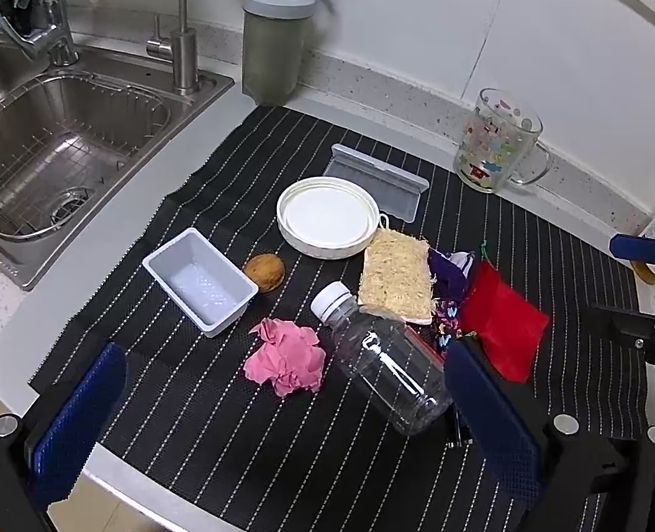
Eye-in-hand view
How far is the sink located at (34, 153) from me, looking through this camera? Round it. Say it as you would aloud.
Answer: Forty-nine centimetres
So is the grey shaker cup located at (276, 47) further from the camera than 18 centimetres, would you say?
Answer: Yes
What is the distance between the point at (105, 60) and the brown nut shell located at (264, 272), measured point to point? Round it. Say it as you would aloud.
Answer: Fifty centimetres
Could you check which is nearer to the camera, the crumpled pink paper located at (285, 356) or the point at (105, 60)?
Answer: The crumpled pink paper located at (285, 356)
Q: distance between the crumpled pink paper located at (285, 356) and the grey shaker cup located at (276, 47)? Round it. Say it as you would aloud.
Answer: Thirty-five centimetres
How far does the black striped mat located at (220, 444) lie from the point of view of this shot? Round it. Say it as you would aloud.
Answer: Twenty-four centimetres
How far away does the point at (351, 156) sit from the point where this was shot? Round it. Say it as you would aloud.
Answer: Thirty-eight centimetres
